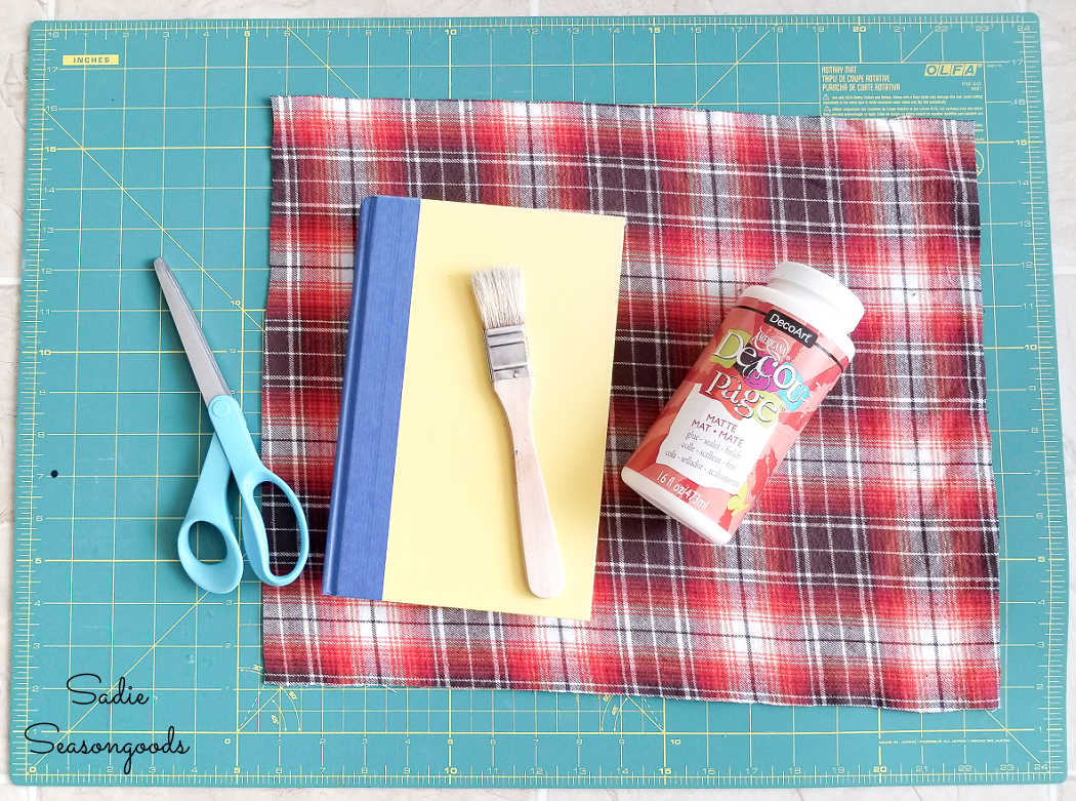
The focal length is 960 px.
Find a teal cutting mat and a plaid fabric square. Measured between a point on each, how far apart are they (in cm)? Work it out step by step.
Teal cutting mat: at (145, 423), depth ≈ 59.2 cm
Plaid fabric square: at (693, 242), depth ≈ 59.0 cm
Difference across the image ≈ 35.7 cm
Depth difference = 59.2 − 59.0 = 0.2 cm
Straight-line distance = √(difference across the image² + depth difference²) = √(35.7² + 0.2²) = 35.7 cm
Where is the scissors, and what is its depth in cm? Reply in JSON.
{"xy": [223, 469], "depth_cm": 58.1}
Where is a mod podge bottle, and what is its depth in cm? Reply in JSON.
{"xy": [746, 399], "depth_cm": 51.9}
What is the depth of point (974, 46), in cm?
60.7
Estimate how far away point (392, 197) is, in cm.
58.4
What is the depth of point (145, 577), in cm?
58.8
